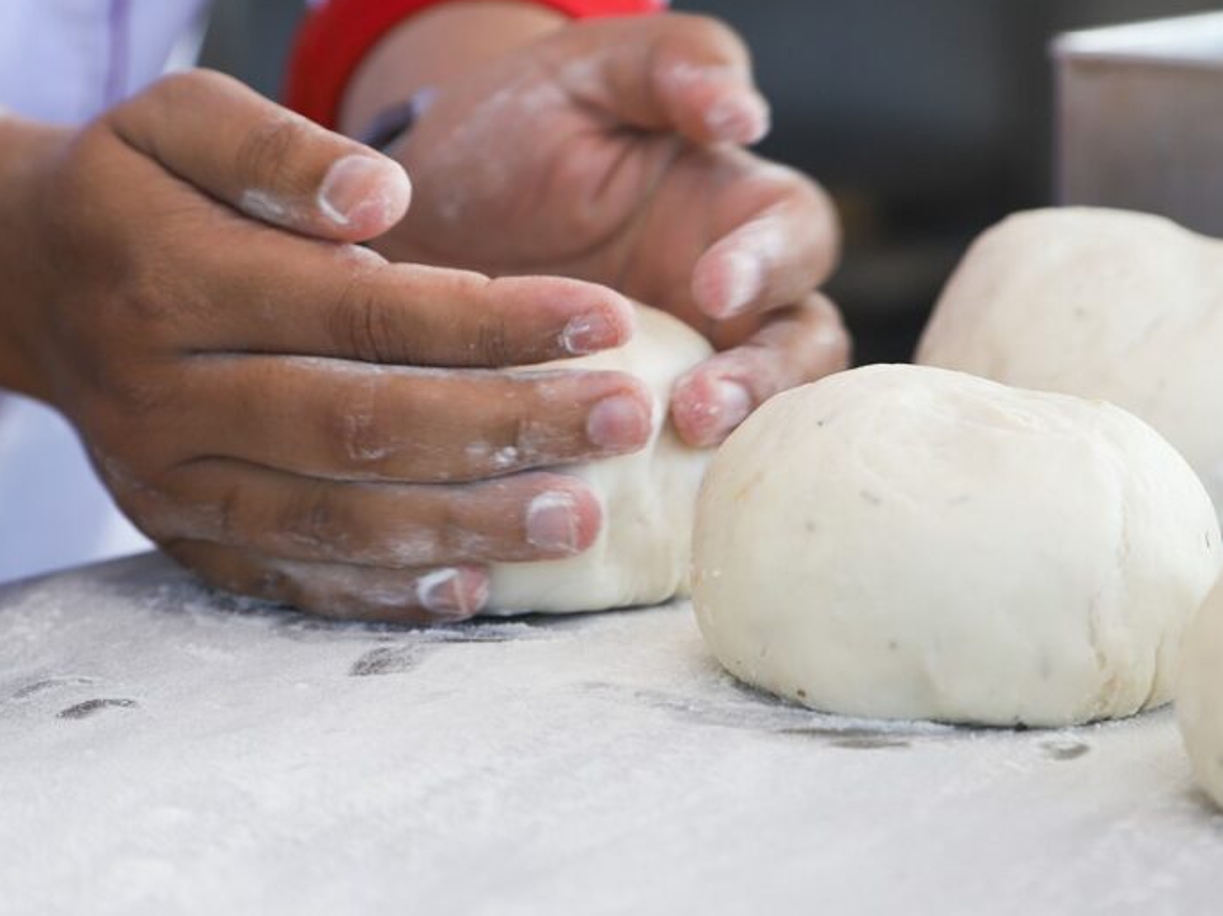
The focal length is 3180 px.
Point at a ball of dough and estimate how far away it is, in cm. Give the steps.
Location: (950, 551)
Edge pixels: (700, 533), (1216, 568)
Span in the image = √((1216 - 700)² + (568 - 533)²) = 517 px
Real span ≈ 11.3 cm
Depth = focal length · real span / span in the image = 3180 · 11.3 / 517 = 69.5 cm
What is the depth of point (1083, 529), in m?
0.688
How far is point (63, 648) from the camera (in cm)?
74.8
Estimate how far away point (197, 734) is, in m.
0.689
